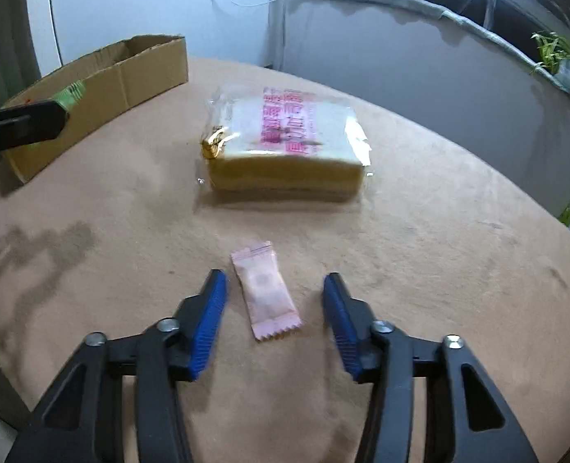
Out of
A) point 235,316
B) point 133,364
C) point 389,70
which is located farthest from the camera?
point 389,70

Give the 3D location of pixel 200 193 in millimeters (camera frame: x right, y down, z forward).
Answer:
(-56, -25, 160)

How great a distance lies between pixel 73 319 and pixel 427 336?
196 mm

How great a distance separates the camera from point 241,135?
0.15 meters

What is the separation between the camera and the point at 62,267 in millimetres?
112

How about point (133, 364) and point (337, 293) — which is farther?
point (337, 293)

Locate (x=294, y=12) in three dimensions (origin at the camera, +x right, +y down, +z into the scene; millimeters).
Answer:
(39, -626, 525)

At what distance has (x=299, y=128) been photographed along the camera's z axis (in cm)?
15.8

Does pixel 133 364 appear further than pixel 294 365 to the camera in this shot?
No

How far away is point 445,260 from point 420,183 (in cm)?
7.6

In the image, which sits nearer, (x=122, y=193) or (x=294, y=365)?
(x=294, y=365)

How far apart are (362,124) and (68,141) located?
30.9cm

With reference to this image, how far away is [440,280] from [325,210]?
9.1 cm

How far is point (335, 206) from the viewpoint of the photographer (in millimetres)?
167

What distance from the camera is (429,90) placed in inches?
20.02

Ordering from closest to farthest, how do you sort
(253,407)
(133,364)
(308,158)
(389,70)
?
1. (133,364)
2. (253,407)
3. (308,158)
4. (389,70)

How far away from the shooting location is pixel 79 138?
0.18m

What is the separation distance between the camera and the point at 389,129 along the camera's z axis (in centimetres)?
23.8

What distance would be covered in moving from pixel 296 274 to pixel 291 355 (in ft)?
0.14

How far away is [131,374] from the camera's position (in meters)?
0.06

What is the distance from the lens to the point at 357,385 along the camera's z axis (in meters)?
0.10

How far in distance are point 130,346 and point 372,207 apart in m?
0.16

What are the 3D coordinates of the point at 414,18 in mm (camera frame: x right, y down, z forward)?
(334, -513, 392)
